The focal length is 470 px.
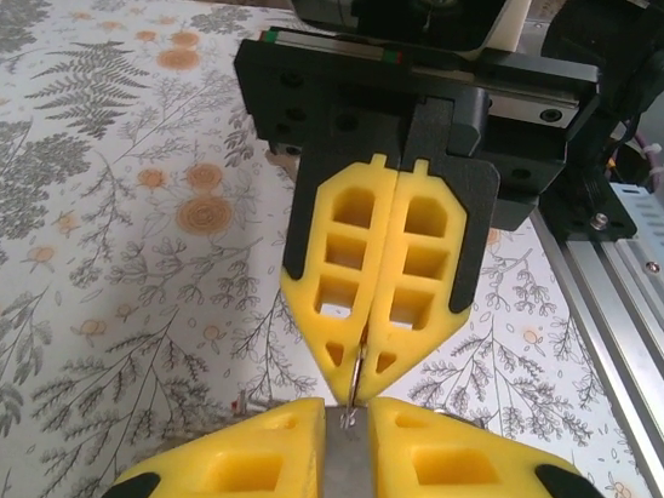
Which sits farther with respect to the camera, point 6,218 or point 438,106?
point 6,218

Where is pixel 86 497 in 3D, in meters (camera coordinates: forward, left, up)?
(0.220, 0.114, -0.116)

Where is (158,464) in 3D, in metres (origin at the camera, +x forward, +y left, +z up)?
(0.067, 0.025, -0.031)

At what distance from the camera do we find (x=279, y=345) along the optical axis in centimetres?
28.2

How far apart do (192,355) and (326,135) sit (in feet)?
0.618

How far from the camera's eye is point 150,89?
0.433 meters

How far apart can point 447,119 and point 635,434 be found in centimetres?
25.3

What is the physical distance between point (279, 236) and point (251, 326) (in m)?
0.075

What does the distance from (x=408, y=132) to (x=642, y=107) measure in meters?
0.317

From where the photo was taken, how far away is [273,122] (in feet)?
0.501

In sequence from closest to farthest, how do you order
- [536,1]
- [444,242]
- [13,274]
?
[444,242] → [13,274] → [536,1]

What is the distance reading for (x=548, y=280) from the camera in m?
0.339

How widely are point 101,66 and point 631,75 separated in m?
0.449

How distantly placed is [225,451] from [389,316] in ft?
0.229

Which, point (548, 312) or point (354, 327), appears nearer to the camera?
point (354, 327)

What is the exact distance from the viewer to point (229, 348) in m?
0.277

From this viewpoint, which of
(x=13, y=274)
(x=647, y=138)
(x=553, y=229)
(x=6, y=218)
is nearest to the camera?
(x=13, y=274)

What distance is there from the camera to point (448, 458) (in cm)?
7.2

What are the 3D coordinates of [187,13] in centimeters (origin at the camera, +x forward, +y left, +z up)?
(53.3, 16.5, 26.8)

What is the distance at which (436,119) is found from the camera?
0.122m

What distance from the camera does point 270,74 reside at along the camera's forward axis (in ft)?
0.426

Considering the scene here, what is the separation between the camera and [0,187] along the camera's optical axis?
1.102 ft

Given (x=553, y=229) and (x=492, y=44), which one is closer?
(x=492, y=44)
